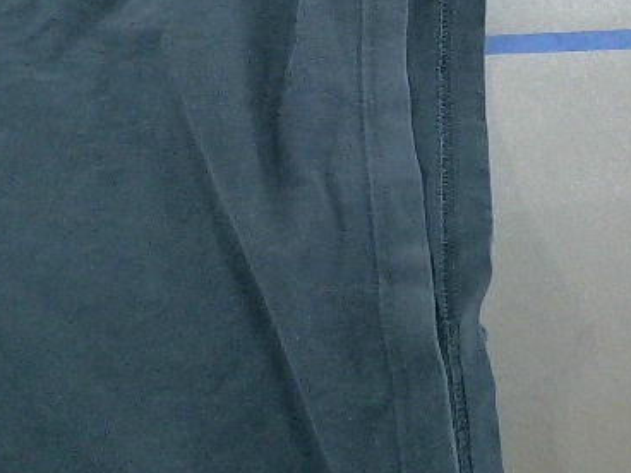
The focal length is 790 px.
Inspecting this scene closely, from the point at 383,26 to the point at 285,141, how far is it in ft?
0.23

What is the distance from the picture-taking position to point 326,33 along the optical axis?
36.2 centimetres

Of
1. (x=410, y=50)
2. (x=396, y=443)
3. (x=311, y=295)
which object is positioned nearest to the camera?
(x=396, y=443)

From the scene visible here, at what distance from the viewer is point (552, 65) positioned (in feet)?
1.16

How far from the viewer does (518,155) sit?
0.35 metres

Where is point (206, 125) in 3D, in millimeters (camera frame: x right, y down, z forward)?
(-50, -51, 363)

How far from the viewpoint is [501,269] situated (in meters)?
0.33

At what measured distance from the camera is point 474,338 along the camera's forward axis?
0.32 metres

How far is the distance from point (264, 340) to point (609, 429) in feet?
0.46

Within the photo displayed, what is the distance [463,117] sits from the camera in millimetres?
351

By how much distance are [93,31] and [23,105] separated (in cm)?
5.0

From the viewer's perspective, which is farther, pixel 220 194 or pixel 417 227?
pixel 220 194

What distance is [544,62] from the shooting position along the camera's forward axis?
14.00 inches

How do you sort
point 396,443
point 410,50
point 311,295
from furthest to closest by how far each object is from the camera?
point 410,50 > point 311,295 > point 396,443

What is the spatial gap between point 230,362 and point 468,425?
0.10 metres

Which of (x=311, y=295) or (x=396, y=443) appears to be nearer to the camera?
(x=396, y=443)

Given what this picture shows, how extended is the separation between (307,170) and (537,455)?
14.8cm

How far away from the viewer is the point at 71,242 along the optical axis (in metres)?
0.36

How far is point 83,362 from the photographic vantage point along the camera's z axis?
342 millimetres

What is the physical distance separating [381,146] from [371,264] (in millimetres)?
54

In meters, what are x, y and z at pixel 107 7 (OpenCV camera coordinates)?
(-0.104, -0.115, 0.394)

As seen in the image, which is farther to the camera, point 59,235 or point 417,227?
point 59,235

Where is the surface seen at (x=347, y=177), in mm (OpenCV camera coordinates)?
(14, -26, 342)
